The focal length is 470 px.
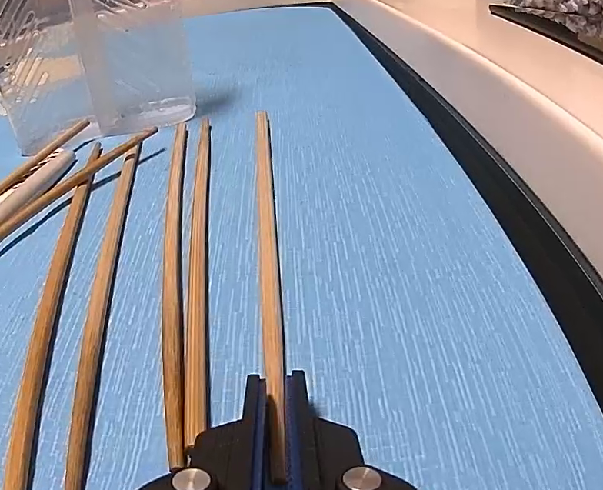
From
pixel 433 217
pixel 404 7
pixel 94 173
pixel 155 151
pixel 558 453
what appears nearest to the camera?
pixel 558 453

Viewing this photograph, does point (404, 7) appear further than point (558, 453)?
Yes

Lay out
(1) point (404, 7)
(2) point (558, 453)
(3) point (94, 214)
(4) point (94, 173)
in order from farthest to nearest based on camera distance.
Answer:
1. (1) point (404, 7)
2. (4) point (94, 173)
3. (3) point (94, 214)
4. (2) point (558, 453)

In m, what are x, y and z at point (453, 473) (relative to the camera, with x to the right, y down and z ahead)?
(0.040, 0.057, 0.106)

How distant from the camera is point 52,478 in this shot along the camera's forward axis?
0.107 metres

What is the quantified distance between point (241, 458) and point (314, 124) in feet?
0.776

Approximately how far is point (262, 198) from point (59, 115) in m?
0.198

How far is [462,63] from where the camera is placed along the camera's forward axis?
236 mm

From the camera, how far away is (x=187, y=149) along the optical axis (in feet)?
0.904

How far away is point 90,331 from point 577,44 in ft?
1.075

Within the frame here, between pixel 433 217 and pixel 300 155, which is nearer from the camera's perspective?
pixel 433 217

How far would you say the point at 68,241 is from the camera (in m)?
0.197

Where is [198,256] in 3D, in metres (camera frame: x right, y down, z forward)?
(-0.041, 0.004, 0.184)

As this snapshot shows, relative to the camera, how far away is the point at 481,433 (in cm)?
11.4

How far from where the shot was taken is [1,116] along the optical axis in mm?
415

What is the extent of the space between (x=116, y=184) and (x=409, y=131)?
17.1 cm

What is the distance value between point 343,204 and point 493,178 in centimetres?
7.5

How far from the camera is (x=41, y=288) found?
17.4cm

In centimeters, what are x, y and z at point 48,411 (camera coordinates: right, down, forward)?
(-7.9, 5.1, 12.5)

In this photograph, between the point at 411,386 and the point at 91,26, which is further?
the point at 91,26

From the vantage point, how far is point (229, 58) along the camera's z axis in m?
0.455

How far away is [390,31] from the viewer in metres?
0.379

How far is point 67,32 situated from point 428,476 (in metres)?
0.326
